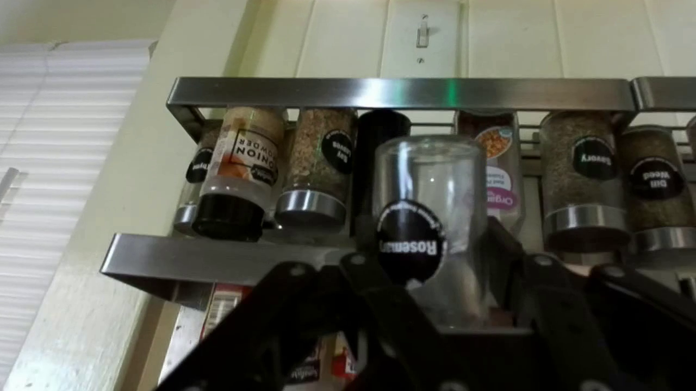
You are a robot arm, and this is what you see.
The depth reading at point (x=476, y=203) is 5.8 inches.
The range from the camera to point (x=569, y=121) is 10.0 inches.
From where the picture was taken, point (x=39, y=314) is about 11.5 inches away.
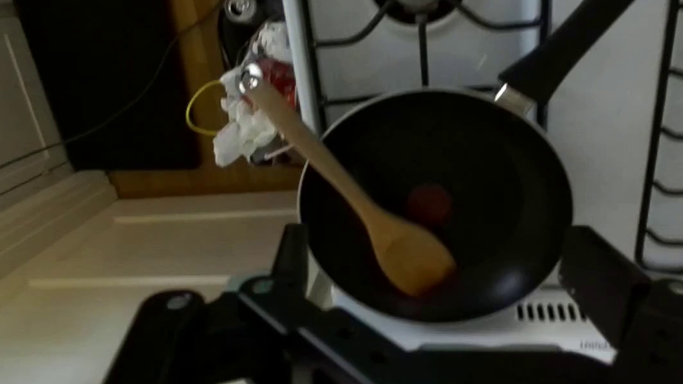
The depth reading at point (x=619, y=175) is 18.9 inches.
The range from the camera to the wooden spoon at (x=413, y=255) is 19.2 inches.
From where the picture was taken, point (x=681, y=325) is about 3.7 inches away.
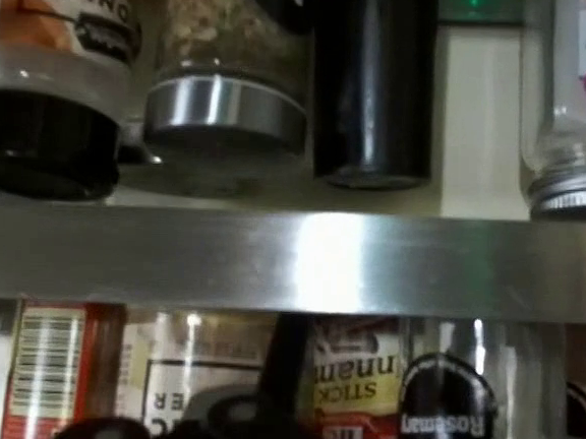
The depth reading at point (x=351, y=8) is 8.9 inches.
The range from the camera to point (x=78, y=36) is 8.4 inches.
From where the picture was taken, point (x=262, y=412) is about 4.5 inches away.
